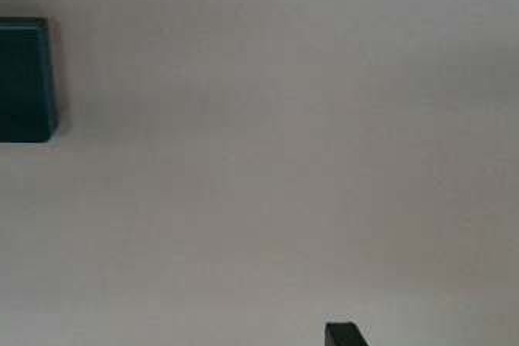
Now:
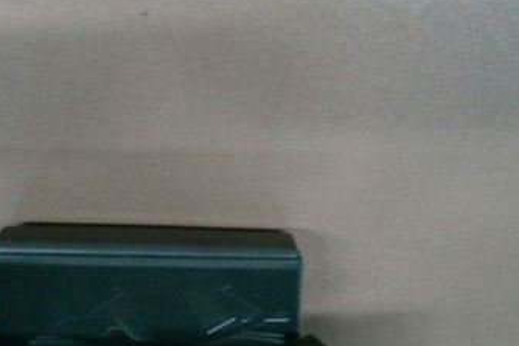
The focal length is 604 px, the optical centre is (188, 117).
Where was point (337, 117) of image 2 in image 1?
out of view
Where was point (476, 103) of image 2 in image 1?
out of view
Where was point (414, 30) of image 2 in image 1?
out of view
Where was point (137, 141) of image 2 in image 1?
out of view
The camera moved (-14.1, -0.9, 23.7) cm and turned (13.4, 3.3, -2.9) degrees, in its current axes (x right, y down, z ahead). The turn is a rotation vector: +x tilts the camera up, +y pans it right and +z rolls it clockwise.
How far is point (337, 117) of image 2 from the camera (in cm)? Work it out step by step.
In image 1: out of view, so can't triangulate
Depth ≈ 13.8 cm
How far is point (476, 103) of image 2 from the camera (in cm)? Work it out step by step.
In image 1: out of view, so can't triangulate
Depth ≈ 13.6 cm
